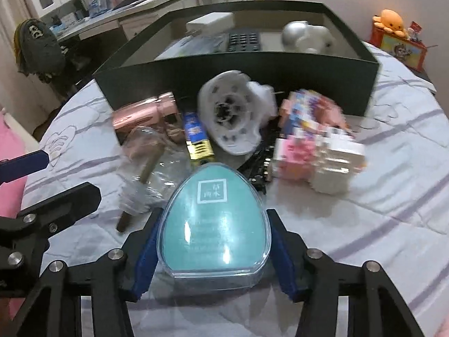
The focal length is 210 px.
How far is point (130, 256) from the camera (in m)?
0.07
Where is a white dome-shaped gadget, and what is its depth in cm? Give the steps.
Location: (235, 105)
Edge pixels: (200, 88), (260, 126)
Size in pixels = sqrt((260 - 200)^2 + (126 - 88)^2) = 71 px
True size: about 4.9 cm
Depth = focal length * true size / size in pixels = 210 * 4.9 / 71 = 14.5 cm
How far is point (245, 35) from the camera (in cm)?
25.6
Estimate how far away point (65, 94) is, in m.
1.65
